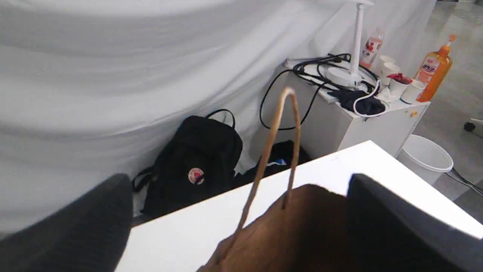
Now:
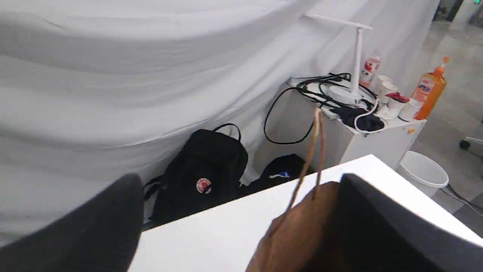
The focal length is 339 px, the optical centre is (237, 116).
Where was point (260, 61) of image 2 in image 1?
[253, 42]
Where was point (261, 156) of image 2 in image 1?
[257, 143]
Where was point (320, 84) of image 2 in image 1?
[318, 66]
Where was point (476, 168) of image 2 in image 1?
[481, 151]
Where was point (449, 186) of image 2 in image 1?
[454, 170]
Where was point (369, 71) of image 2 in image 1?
[370, 51]
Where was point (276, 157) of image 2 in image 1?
[273, 144]
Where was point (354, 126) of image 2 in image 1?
[353, 110]
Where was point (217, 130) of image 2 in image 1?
[210, 116]
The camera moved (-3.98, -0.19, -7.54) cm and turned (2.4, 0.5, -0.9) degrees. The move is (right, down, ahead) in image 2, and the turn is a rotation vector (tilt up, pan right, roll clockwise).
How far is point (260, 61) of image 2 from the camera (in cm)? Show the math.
Same point in image 1: (253, 42)
Lens distortion: small
With the camera's turn undone = (253, 42) rotated by (-2.4, -0.5, 0.9) degrees = (251, 57)
Shift in x = 251 - 260 = -9 px, too small to triangulate
Estimated depth ≈ 139.7 cm
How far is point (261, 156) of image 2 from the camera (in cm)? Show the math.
Same point in image 1: (257, 143)
Lens distortion: small
With the camera's turn undone = (257, 143) rotated by (-2.4, -0.5, 0.9) degrees = (254, 158)
Shift in x = 254 - 261 = -7 px, too small to triangulate
Estimated depth ≈ 180.5 cm
